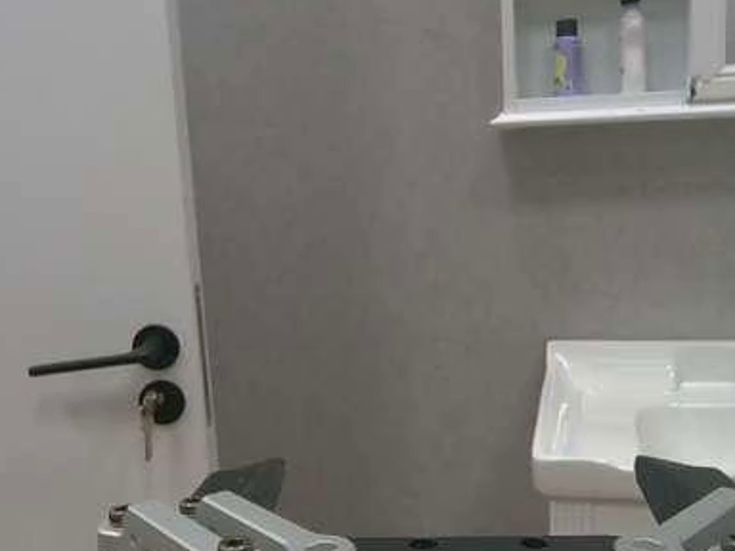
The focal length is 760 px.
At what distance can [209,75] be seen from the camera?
1.41 m

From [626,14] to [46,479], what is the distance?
104.3cm

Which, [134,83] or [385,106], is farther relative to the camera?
[385,106]

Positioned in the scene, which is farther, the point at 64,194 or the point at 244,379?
the point at 244,379

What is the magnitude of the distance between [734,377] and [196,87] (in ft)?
3.34

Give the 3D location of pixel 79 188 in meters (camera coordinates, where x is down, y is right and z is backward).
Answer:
(-0.097, -0.319, -0.867)

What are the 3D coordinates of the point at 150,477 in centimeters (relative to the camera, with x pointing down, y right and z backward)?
(24.1, -25.8, -91.3)

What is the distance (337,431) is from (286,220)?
41.2 centimetres

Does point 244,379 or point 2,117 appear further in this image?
point 244,379

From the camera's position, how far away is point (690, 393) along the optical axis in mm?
1192

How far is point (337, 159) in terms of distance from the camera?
1.37 metres

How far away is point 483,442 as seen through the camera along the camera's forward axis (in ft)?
4.51

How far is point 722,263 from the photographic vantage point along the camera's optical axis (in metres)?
1.22

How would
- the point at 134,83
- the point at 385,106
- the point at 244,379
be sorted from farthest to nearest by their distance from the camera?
1. the point at 244,379
2. the point at 385,106
3. the point at 134,83

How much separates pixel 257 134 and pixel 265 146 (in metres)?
0.03

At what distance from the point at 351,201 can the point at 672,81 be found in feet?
1.90

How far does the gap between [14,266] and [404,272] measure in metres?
0.67

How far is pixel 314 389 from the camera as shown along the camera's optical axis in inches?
57.09

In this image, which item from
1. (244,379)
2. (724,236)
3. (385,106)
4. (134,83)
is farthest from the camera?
(244,379)

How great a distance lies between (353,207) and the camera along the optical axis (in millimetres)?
1373

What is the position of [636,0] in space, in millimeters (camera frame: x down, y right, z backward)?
(-424, 415, -1147)

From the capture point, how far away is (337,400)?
1441 millimetres

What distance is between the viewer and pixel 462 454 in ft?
4.56
